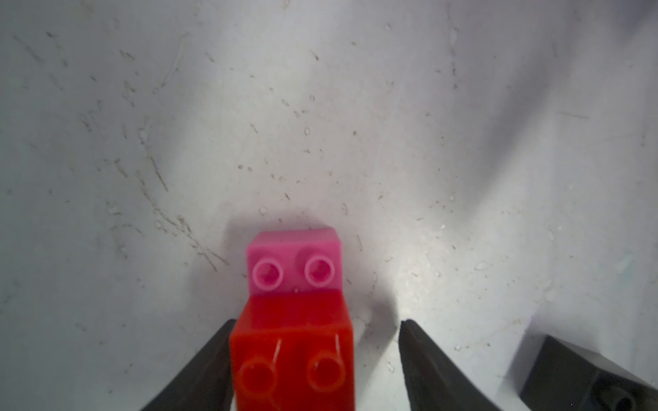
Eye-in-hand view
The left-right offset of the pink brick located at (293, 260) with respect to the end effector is 10 millimeters to the left.
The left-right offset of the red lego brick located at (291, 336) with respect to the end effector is 8 millimeters to the left.
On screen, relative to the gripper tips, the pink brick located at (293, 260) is higher.
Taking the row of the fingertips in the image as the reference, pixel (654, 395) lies below it.
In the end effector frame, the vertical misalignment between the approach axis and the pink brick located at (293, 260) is 39 millimeters up.
